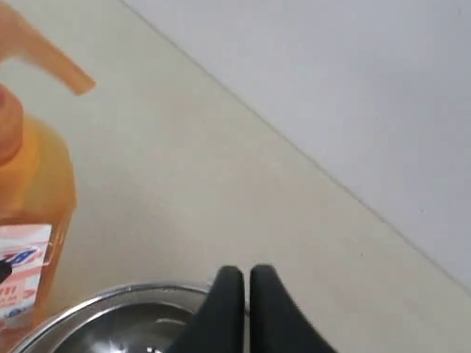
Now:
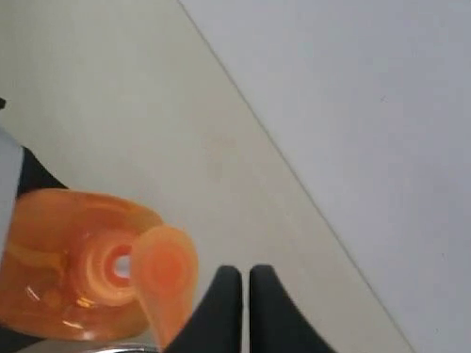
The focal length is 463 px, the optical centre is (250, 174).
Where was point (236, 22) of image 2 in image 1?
out of view
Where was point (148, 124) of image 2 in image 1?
[103, 107]
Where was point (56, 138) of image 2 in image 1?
hidden
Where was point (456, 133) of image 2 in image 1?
[383, 11]
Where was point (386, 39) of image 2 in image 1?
out of view
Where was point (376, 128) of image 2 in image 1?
[315, 40]
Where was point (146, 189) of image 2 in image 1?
[114, 164]
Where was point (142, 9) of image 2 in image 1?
[76, 7]
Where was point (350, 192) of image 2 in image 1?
[312, 114]
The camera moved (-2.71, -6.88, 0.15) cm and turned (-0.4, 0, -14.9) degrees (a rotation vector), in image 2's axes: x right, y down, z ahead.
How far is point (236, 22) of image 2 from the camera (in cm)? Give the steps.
Match in image 1: out of view, so can't triangulate
Estimated depth ≈ 62.4 cm
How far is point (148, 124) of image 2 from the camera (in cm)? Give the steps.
Match in image 1: (103, 107)
Lens distortion: small
Without the rotation = (103, 107) rotated by (0.4, 0, 14.9) degrees = (125, 68)
Disparity in y = 68 − 124 = -56 px
Pixels from centre = 68 − 174 = -106 px
Depth = (focal length × move down − pixels from centre × move ahead) / disparity = (463 × (-6.88) − (-106) × 0.15) / (-56) = (-3185.44 − (-15.9)) / (-56) = -3169.54 / (-56) = 56.6 cm
